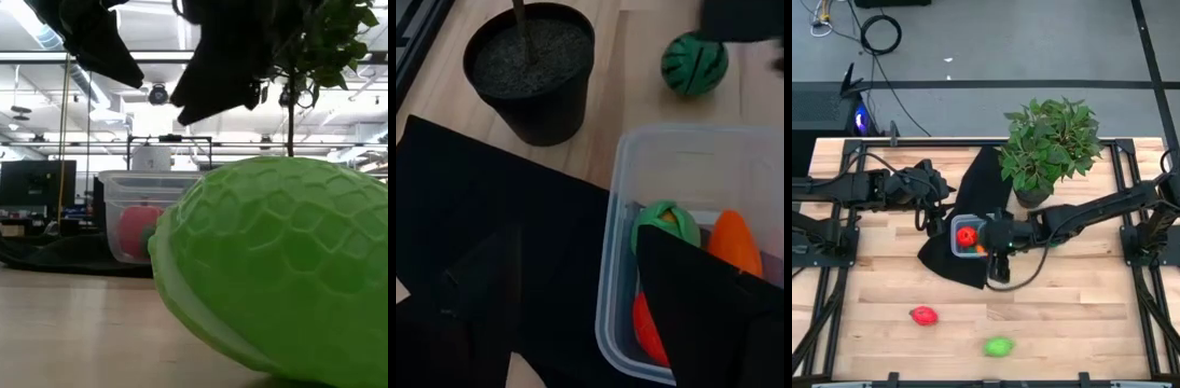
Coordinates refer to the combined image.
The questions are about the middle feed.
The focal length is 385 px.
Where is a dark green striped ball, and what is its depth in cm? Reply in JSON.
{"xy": [694, 63], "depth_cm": 36.7}
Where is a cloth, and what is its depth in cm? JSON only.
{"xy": [485, 199], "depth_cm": 38.7}
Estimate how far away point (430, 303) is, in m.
0.06
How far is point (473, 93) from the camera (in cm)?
47.6
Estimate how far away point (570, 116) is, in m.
0.37
